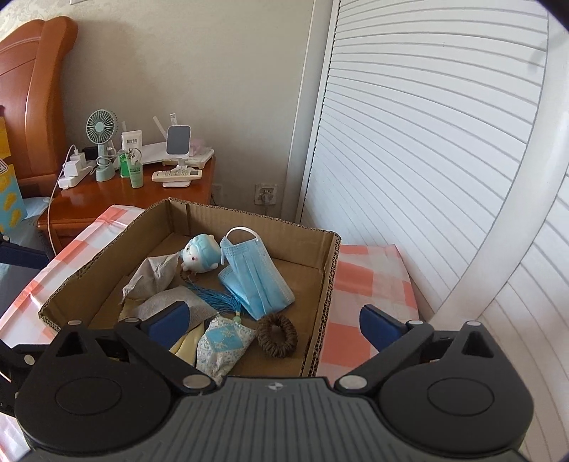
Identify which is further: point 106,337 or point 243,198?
point 243,198

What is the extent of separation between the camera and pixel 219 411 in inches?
1.75

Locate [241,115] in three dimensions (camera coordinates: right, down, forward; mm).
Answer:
(-116, -437, 825)

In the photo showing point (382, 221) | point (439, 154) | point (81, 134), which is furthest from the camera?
point (81, 134)

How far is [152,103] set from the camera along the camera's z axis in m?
0.731

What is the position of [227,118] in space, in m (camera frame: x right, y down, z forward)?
(-0.166, -0.427, 0.824)

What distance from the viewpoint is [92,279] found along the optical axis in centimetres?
24.7

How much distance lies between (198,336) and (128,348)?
18.6 centimetres

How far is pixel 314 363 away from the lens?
0.184 m

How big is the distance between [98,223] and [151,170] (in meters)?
0.356

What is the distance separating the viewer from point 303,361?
0.244 meters

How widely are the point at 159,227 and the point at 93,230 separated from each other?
0.156 m

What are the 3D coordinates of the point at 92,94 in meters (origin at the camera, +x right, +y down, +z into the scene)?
(-0.632, -0.517, 0.641)

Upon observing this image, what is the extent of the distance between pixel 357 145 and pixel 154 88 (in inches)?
26.25

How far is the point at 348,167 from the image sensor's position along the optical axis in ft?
2.079

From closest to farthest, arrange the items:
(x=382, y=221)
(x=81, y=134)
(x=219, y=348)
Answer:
(x=219, y=348) → (x=382, y=221) → (x=81, y=134)

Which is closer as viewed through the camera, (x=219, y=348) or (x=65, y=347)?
(x=65, y=347)

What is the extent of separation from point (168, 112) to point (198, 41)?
267 mm

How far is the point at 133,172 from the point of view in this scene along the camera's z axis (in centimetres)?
60.4

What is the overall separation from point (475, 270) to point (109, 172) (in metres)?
0.870

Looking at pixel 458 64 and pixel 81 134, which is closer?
pixel 458 64

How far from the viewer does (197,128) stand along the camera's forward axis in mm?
824

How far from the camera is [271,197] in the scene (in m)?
1.045
